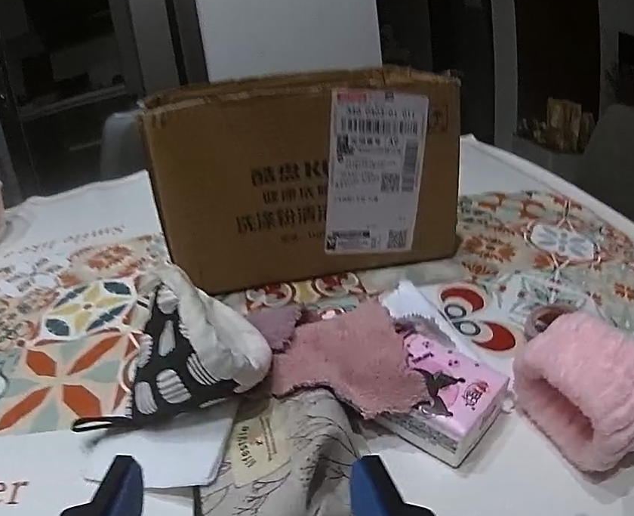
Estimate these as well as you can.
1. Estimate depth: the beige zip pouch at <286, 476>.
16.9 cm.
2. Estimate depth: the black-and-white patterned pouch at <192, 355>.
19.2 cm.
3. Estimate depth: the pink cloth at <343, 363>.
23.8 cm.
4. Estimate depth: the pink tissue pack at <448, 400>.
20.6 cm.
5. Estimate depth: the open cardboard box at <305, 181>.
32.8 cm.
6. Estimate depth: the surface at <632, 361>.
18.2 cm.
